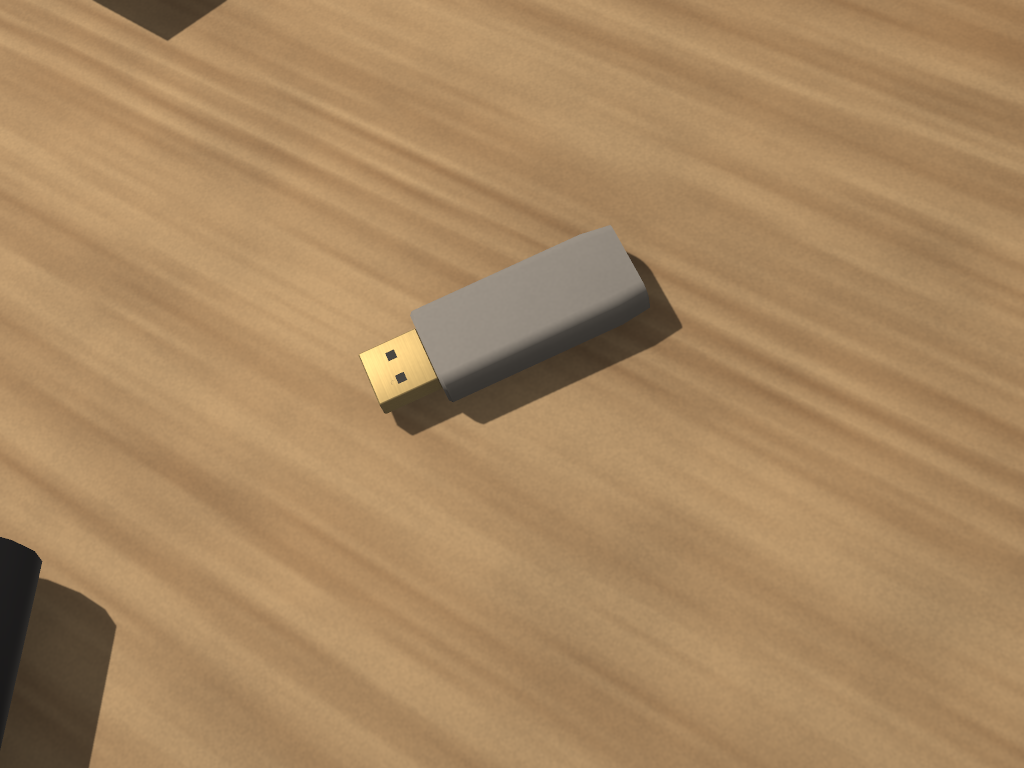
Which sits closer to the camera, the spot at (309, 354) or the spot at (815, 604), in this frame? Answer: spot at (815, 604)
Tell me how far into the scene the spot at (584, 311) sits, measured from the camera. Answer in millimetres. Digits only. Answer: 254
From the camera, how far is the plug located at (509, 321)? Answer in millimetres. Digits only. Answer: 255
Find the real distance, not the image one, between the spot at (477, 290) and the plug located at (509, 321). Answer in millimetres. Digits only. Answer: 9
